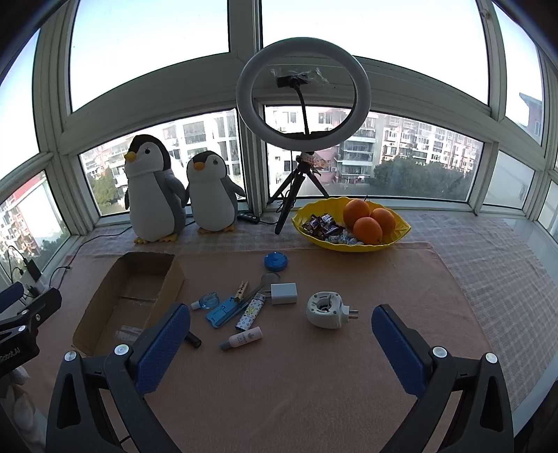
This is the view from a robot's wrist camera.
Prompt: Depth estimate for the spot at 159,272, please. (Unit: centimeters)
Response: 43.7 centimeters.

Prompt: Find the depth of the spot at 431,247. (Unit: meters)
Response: 0.489 meters.

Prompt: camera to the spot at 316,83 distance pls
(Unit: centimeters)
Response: 37.6 centimeters.

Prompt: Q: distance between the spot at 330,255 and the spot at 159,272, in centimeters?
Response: 39.8 centimeters.

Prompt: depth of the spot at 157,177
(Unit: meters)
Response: 0.472 meters.

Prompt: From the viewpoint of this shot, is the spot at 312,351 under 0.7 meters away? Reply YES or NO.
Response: YES.

